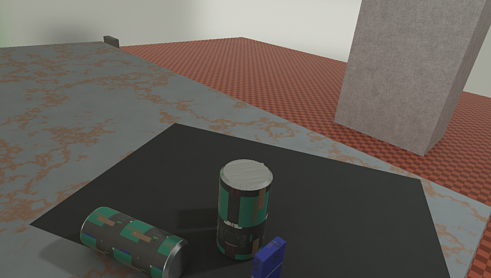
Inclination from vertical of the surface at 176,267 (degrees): 0
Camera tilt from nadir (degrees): 63
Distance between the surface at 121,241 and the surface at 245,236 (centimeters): 14.9
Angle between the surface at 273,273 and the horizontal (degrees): 90
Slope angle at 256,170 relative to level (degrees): 0
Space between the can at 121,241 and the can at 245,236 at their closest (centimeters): 4.2
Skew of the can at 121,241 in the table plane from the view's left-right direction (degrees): 24
